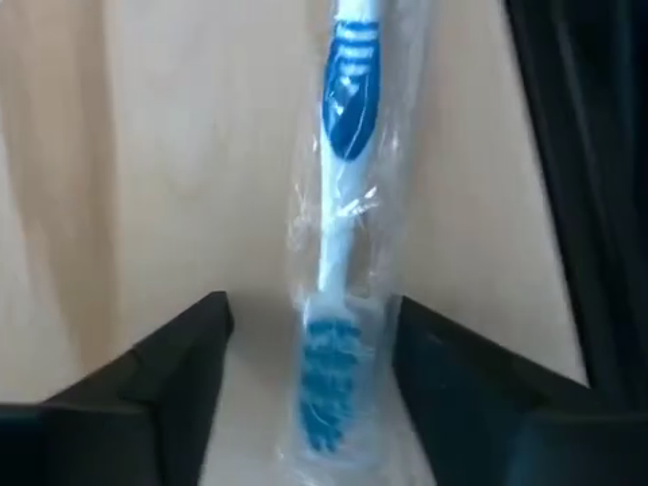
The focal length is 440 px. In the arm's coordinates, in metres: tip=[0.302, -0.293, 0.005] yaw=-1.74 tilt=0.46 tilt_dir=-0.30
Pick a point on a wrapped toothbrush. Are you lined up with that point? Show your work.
Wrapped toothbrush: at (340, 231)
Going straight down, the gripper lands at: (305, 323)
Error right in the picture ~ 0.006 m
Error up in the picture ~ 0.021 m
Picture right, in the arm's axes = (cos(yaw), sin(yaw)) = (cos(-1.74), sin(-1.74)) = (-0.168, -0.986)
Picture up, in the arm's axes = (-sin(yaw), cos(yaw)) = (0.986, -0.168)
Move = error right * picture right + error up * picture up = 0.006 * (-0.168, -0.986) + 0.021 * (0.986, -0.168) = (0.020, -0.009) m
New position = tip + move = (0.302, -0.293) + (0.020, -0.009) = (0.322, -0.302) m
Length of the move = sqrt(0.020**2 + (-0.009)**2) = 0.022 m
Lined up (within 0.02 m)? 0.022 >= 0.02, so no
